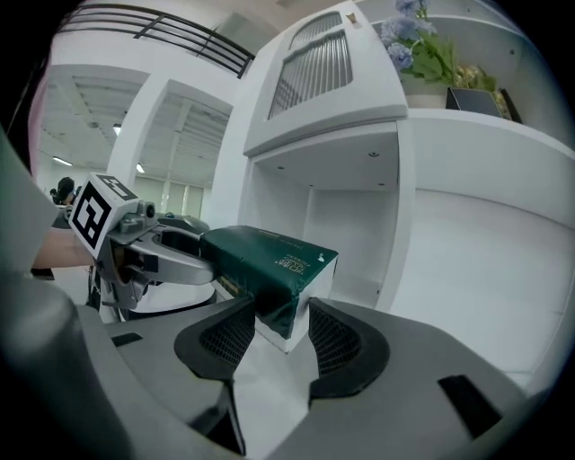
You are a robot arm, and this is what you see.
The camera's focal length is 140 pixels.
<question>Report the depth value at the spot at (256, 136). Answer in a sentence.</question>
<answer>Its depth is about 251mm.</answer>
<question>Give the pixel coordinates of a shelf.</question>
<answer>(335, 235)</answer>
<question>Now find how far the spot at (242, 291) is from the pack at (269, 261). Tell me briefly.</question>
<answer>Close to 40mm.</answer>
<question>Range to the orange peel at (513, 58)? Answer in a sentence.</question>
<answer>I can't spot any orange peel.</answer>
